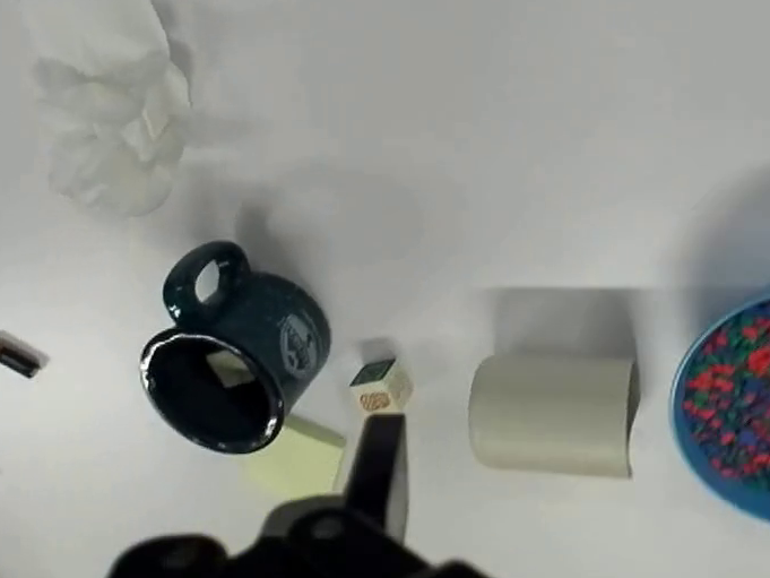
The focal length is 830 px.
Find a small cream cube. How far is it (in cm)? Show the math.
Position in the image: (379, 386)
Endpoints: (353, 394), (411, 382)
Size in pixels = √((411 − 353)² + (394 − 382)²) = 59 px
Physical size ≈ 4.3 cm
Distance from the camera = focal length × physical size ÷ size in pixels = 830 × 4.3 ÷ 59 = 60.5 cm
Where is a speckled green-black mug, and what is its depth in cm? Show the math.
Position in the image: (214, 405)
Endpoints: (174, 427), (275, 275)
Size in pixels = √((275 − 174)² + (427 − 275)²) = 182 px
Physical size ≈ 12.7 cm
Distance from the camera = focal length × physical size ÷ size in pixels = 830 × 12.7 ÷ 182 = 57.9 cm
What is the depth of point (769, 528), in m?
0.608
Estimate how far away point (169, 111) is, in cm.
54.7
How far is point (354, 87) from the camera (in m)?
0.512
